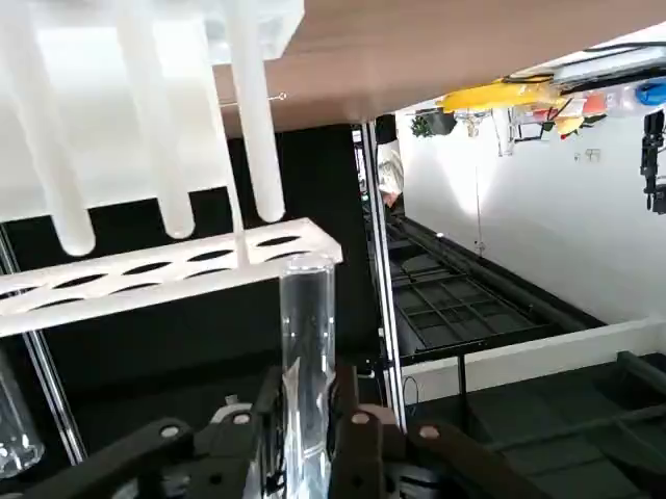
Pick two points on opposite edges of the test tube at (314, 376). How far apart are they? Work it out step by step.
Actual span ≈ 1.7 cm
Opposite edges: (283, 376), (333, 376)
Apparent span = 333 - 283 = 50 px
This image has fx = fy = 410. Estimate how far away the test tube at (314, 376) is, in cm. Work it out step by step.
Distance = focal length · actual span / apparent span = 410 · 1.7 / 50 = 13.9 cm
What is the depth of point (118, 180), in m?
0.150
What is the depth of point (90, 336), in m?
1.308
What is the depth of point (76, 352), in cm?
131.2
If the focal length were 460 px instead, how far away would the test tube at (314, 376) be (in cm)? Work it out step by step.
Distance = focal length · actual span / apparent span = 460 · 1.7 / 50 = 15.6 cm
